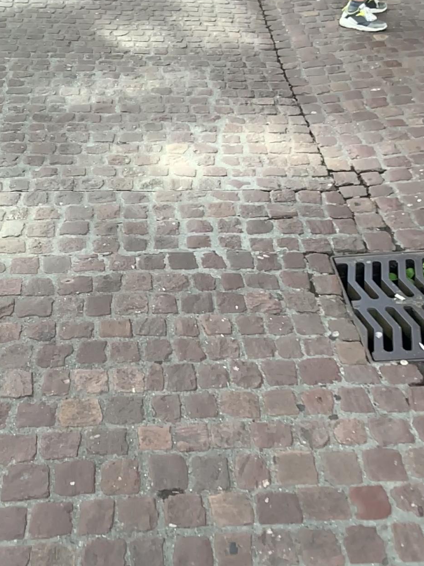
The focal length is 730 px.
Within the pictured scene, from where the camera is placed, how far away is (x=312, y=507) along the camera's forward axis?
1.68 meters

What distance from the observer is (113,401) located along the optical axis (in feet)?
6.28

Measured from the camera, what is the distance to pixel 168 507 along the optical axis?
166cm

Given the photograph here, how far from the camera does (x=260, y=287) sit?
2.35 m

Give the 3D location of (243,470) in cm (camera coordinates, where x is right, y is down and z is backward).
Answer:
(7, 45, -176)

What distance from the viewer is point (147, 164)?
9.68 ft

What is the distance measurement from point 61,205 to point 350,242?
1.05m

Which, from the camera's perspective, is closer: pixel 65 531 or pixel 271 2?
pixel 65 531

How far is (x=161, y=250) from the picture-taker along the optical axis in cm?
247

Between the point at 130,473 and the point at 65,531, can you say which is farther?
the point at 130,473

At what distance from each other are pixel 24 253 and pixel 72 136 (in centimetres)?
88

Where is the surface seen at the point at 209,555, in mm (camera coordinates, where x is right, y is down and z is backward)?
(-6, 580, -1567)

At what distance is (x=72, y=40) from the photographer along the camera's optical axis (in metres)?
4.13

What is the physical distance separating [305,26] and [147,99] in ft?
4.81

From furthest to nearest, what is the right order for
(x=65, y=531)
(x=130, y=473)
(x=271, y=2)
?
(x=271, y=2), (x=130, y=473), (x=65, y=531)

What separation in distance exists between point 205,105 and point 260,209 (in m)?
0.95

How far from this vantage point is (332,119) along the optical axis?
3363 millimetres

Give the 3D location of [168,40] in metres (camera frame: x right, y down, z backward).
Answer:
(-0.25, -1.41, -4.19)

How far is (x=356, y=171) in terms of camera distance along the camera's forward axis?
2.97 meters

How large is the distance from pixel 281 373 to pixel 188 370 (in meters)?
0.26

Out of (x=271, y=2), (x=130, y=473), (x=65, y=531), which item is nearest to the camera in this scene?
(x=65, y=531)

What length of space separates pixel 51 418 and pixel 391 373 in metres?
0.94

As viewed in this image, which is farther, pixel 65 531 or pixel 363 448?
pixel 363 448
